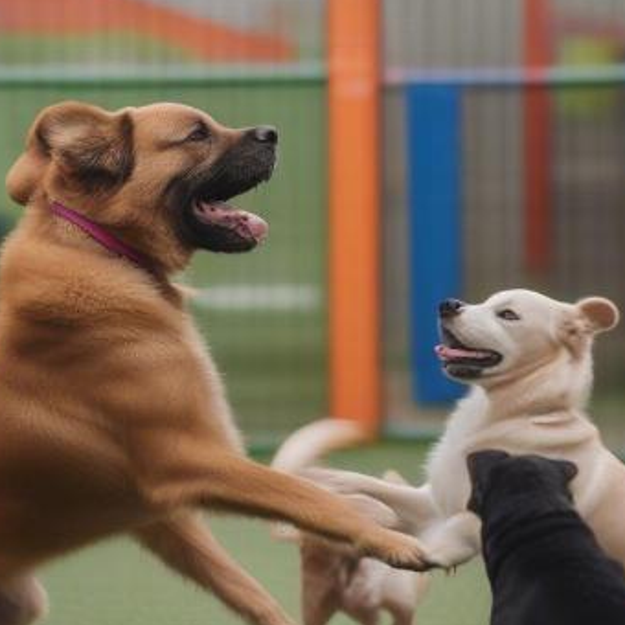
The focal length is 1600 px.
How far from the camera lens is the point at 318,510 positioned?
3.03 m

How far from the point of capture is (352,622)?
4.13 metres

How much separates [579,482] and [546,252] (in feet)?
13.6

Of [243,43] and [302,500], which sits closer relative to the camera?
[302,500]

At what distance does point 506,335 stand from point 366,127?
3.66m

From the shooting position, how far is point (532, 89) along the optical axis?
659 cm

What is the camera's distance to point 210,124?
131 inches

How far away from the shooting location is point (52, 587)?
4.57 meters

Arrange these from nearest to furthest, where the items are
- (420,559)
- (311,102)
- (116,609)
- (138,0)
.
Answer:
(420,559) < (116,609) < (311,102) < (138,0)

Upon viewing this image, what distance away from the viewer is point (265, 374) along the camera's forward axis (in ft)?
23.4

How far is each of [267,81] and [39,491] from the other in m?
3.73

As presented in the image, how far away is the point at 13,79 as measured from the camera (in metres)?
6.71

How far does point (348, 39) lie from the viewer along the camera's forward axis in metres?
6.57

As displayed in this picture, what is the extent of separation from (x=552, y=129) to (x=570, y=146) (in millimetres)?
167

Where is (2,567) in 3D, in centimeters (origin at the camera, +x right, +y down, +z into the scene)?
(-64, 52, 330)

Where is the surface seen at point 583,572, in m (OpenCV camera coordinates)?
(0.45, 0.43, 2.65)

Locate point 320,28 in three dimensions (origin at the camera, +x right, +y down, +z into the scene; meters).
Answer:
(0.05, -1.81, 10.20)

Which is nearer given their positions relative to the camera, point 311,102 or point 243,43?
point 311,102

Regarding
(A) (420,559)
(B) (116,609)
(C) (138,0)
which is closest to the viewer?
(A) (420,559)

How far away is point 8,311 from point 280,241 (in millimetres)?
3880

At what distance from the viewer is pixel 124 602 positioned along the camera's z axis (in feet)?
14.4

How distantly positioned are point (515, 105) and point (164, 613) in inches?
149
